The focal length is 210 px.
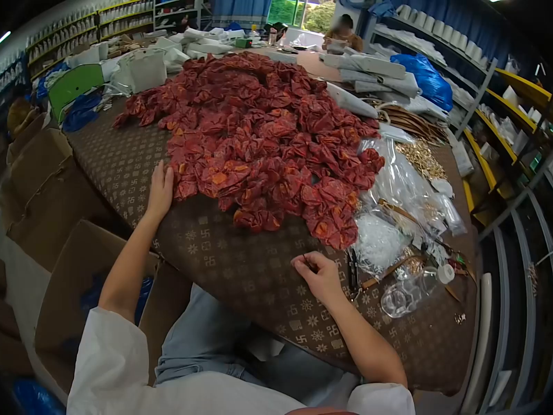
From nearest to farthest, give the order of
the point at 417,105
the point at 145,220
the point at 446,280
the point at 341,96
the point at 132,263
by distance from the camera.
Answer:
the point at 446,280 → the point at 132,263 → the point at 145,220 → the point at 341,96 → the point at 417,105

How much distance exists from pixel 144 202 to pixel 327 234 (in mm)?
449

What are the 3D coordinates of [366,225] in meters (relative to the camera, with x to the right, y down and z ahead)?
(0.214, 0.043, 0.473)

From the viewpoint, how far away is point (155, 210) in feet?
1.263

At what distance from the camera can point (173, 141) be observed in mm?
588

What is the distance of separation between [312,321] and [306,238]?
0.188 metres

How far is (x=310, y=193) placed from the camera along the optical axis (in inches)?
17.63

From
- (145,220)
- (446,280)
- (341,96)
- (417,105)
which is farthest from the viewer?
(417,105)

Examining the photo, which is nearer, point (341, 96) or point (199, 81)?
point (199, 81)

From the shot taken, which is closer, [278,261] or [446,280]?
[446,280]

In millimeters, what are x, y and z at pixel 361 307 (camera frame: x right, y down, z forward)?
(177, 208, 384)

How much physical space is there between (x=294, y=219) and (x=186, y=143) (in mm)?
334

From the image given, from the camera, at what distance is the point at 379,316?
1.215 ft

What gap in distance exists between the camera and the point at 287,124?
1.691 feet

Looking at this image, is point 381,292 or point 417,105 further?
point 417,105

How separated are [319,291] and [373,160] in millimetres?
433

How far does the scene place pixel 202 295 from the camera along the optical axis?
485mm

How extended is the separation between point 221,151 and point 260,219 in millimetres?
207

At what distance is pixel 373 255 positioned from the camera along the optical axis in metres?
0.441

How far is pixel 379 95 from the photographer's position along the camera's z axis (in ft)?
3.614

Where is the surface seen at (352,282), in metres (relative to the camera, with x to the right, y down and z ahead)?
(0.163, 0.160, 0.414)

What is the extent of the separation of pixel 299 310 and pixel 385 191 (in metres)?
0.419

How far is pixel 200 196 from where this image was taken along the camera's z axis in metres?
0.496
